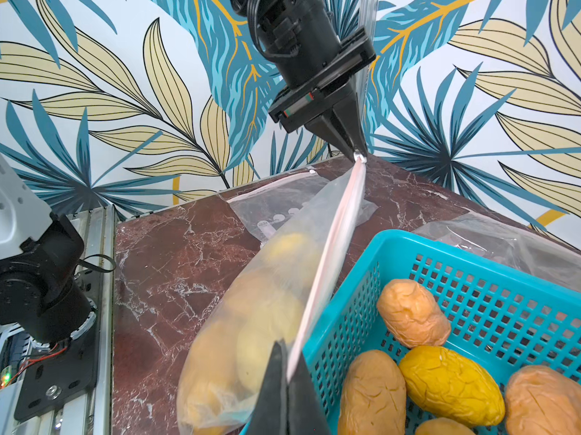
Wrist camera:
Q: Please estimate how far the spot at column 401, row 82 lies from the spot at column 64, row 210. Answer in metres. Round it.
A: I get 0.87 m.
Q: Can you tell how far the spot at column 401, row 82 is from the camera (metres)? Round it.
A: Approximately 0.65 m.
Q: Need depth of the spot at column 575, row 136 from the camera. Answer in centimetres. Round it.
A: 43 cm, roughly.
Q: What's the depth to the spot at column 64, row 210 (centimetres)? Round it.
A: Roughly 53 cm from the viewpoint.
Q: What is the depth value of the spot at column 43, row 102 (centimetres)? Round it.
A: About 43 cm.
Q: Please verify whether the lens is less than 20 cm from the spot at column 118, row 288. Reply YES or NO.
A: NO
